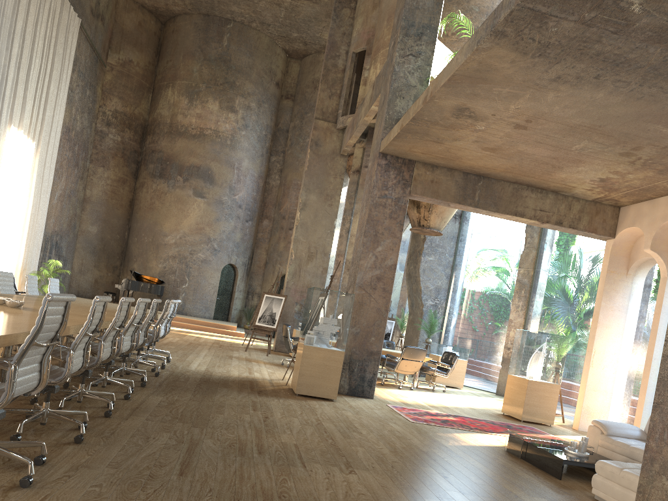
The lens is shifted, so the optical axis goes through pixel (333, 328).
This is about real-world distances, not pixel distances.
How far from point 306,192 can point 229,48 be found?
31.0 ft

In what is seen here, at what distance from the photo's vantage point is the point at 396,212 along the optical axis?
9.08 metres

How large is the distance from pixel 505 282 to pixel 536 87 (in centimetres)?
2877

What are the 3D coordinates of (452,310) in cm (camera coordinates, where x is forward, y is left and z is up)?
(2911, -601, 87)

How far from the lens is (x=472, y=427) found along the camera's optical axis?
25.9 ft

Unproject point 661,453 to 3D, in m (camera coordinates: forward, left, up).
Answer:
(2.47, -1.41, -0.54)

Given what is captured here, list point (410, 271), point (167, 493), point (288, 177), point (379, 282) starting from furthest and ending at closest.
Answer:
point (288, 177)
point (410, 271)
point (379, 282)
point (167, 493)

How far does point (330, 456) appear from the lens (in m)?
4.81

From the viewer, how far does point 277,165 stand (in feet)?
78.5

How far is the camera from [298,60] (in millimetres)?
23875

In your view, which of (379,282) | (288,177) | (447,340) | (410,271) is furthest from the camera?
(447,340)

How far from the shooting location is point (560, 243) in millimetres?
35933

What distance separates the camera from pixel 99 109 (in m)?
21.1

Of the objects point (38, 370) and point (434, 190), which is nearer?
point (38, 370)

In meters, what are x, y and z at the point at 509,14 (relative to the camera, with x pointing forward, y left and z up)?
(4.68, -1.44, 2.57)

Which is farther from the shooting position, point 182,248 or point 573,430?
point 182,248

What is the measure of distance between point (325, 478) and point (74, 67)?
60.3 ft

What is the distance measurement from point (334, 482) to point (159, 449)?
50.6 inches

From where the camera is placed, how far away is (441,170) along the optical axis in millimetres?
9163

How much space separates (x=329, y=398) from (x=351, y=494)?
176 inches

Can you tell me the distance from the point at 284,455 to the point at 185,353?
694 cm

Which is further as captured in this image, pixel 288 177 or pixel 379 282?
pixel 288 177

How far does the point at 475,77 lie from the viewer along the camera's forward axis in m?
5.92
